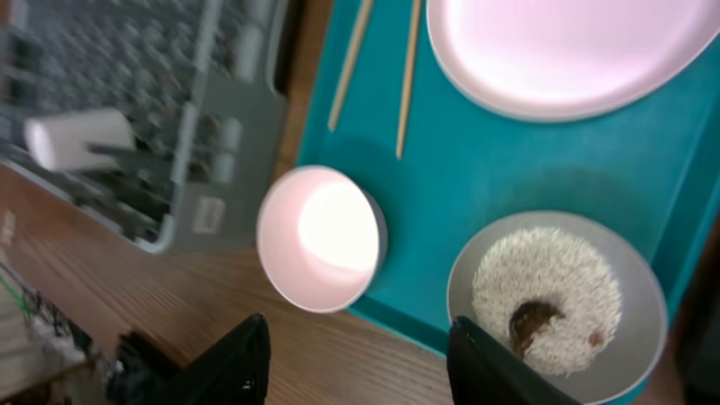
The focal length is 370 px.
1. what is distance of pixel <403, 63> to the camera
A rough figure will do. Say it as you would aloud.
thirty-two centimetres
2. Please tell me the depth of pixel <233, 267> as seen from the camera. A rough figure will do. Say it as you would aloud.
forty-one centimetres
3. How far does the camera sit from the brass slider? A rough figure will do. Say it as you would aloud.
brass slider not found
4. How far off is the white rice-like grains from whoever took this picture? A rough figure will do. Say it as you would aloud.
twenty-five centimetres
